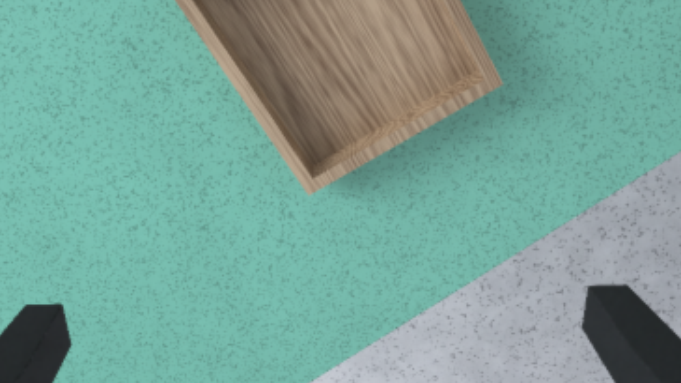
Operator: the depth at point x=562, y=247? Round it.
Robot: approx. 139 centimeters
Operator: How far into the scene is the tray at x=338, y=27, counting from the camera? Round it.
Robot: approx. 40 centimeters
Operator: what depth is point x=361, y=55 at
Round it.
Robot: approx. 40 centimeters
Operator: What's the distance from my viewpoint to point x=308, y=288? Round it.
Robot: approx. 47 centimeters
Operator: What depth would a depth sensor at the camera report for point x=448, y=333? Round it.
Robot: approx. 146 centimeters
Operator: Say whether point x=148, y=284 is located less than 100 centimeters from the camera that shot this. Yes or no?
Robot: yes
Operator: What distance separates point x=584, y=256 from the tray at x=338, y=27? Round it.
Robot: approx. 113 centimeters
